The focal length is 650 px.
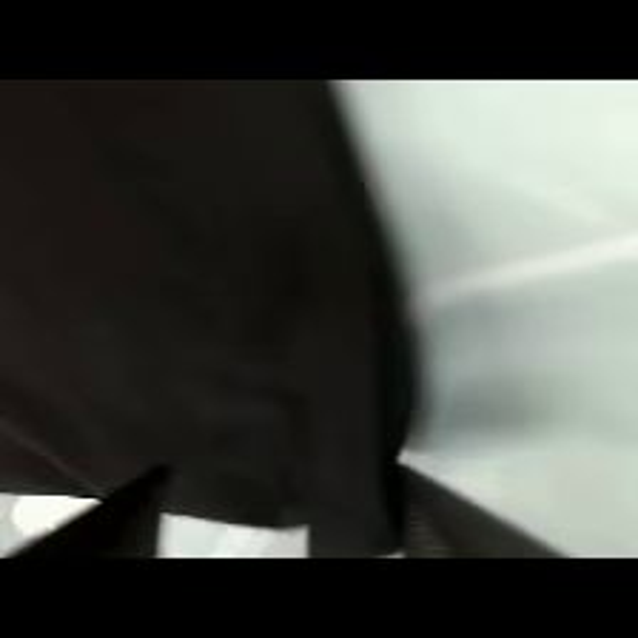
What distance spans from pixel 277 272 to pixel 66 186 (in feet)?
0.214

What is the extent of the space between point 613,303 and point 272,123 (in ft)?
0.266

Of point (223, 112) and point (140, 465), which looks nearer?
point (223, 112)

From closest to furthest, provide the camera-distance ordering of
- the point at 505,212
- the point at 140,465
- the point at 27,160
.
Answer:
the point at 505,212 < the point at 27,160 < the point at 140,465

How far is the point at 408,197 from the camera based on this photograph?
13.7 centimetres

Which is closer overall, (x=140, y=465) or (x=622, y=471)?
(x=622, y=471)

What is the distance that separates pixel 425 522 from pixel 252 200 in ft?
0.304

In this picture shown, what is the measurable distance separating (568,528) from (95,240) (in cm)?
15.3

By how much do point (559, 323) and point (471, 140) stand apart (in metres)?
0.043

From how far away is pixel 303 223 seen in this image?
0.157 m

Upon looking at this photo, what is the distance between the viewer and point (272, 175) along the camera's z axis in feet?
0.504

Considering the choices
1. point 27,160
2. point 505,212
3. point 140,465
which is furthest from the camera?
point 140,465

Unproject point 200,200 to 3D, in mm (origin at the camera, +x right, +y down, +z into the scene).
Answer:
(-19, -39, 167)

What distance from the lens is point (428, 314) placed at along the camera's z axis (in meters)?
0.153

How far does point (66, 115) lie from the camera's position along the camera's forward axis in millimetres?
167

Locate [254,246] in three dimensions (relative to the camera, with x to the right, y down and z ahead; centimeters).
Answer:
(-0.6, -2.8, 16.8)

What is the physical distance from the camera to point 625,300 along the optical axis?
0.128m

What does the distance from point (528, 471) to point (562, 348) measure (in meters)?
0.040

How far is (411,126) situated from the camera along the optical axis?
12.7cm

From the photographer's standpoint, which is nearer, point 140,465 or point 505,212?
point 505,212

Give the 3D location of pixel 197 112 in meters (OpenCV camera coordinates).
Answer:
(-0.018, -0.056, 0.152)

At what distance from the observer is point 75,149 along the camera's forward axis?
0.173 m

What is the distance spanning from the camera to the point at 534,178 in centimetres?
12.1
